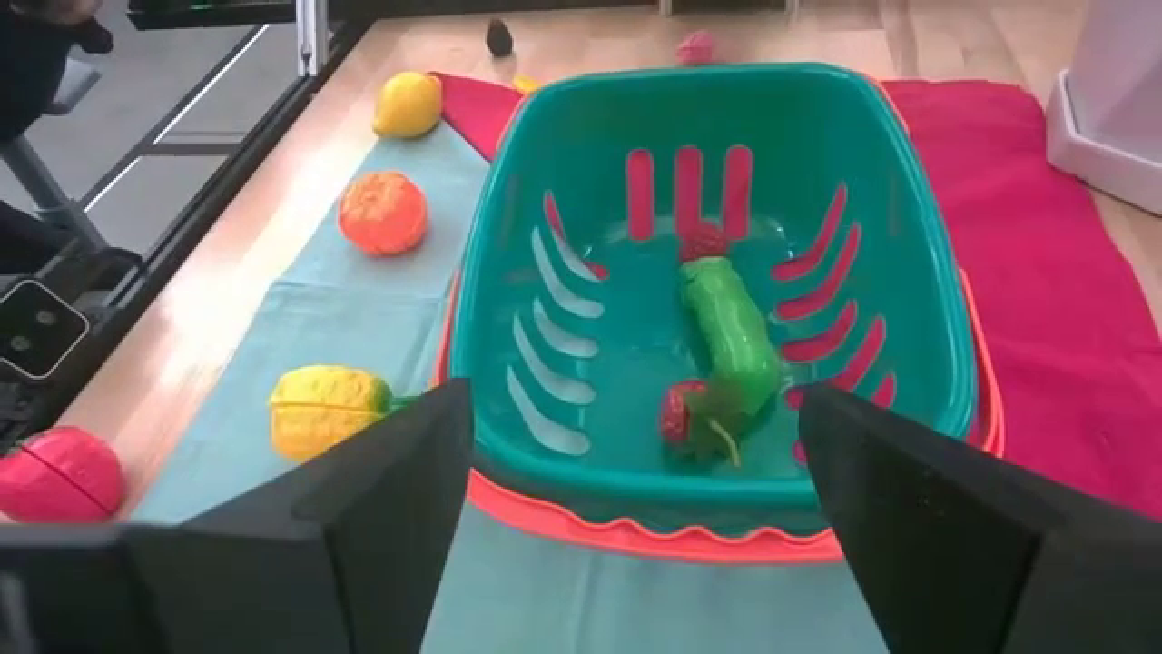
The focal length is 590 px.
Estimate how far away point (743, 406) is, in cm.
26.0
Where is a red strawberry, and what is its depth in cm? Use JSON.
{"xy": [676, 418], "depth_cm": 26.0}
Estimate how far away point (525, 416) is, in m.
0.253
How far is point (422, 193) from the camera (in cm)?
40.1
